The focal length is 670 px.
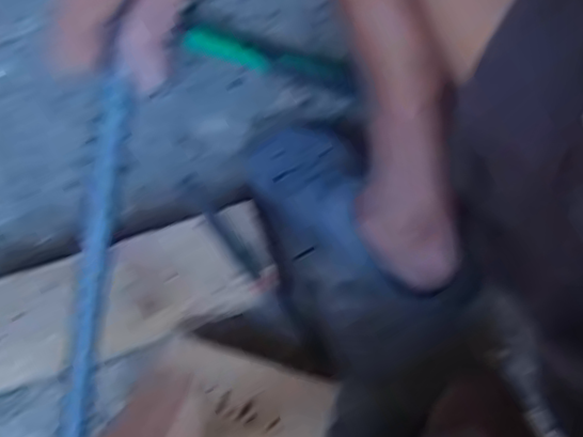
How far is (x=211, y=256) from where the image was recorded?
2.081 feet

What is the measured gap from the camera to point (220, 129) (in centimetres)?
80.2

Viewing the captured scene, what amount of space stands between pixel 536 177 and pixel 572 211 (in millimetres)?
43

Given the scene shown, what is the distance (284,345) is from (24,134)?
428mm

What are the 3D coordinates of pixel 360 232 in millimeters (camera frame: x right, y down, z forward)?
(65, 14, 637)

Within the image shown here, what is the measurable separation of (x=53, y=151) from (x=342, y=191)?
37.0 cm

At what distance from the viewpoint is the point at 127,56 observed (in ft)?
1.00

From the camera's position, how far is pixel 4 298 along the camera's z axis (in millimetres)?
619

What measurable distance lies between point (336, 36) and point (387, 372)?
0.44 metres

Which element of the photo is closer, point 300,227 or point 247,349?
point 247,349

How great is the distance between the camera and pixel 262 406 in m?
0.60

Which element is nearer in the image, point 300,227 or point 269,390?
point 269,390

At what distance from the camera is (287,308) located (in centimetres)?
67.6

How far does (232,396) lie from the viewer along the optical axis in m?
0.60

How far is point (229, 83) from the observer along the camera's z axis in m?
0.82

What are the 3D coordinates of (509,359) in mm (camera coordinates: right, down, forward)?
(218, 141, 665)

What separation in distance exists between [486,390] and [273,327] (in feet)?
0.70

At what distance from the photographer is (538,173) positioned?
1.671 ft

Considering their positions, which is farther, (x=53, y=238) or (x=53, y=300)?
(x=53, y=238)

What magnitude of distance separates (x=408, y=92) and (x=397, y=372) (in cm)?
27.3

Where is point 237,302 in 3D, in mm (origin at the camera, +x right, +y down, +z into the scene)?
(-54, 85, 660)
